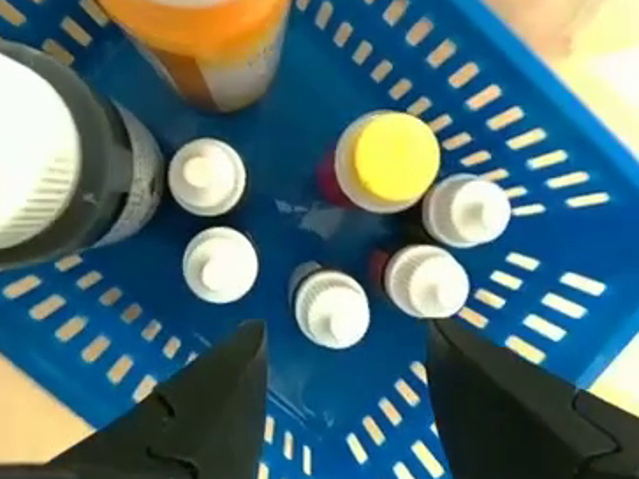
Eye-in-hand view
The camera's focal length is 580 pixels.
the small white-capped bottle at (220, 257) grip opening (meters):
0.016
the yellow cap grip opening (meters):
0.016
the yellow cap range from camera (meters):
0.103
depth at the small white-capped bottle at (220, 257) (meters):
0.125
